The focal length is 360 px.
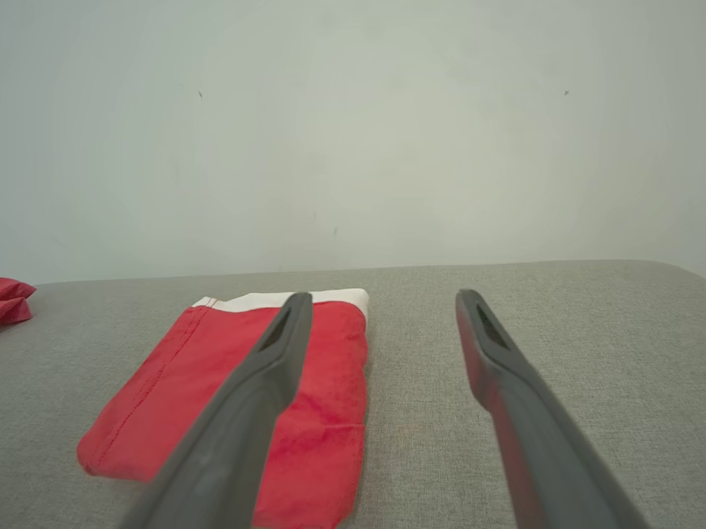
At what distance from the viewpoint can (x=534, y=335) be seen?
0.296 meters

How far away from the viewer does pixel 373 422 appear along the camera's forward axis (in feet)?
0.783

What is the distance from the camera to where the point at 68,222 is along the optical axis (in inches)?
30.22

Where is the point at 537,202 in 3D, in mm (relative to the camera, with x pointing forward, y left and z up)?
(576, -307, 106)

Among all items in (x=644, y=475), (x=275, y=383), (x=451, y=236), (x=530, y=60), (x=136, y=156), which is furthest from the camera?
(x=136, y=156)

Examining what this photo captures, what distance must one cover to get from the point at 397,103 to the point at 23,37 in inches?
24.90

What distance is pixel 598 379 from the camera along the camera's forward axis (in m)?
0.241

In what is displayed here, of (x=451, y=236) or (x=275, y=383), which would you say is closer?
(x=275, y=383)

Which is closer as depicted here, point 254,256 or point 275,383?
point 275,383

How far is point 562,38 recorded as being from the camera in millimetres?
494

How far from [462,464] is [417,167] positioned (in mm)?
487

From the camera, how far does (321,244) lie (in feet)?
2.229

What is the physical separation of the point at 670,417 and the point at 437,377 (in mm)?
159

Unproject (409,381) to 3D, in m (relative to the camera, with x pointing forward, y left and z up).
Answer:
(0.267, -0.043, -0.090)

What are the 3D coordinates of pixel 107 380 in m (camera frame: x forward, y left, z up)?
(0.320, 0.210, -0.100)

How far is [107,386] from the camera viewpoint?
0.313m

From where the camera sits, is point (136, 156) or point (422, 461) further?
point (136, 156)

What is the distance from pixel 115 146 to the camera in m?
0.687

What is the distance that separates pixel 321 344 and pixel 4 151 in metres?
0.839

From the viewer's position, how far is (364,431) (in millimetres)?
234

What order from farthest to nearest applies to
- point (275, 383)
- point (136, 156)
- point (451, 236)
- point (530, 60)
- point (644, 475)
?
point (136, 156) → point (451, 236) → point (530, 60) → point (644, 475) → point (275, 383)

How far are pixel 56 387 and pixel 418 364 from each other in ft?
1.013

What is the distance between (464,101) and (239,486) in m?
0.597
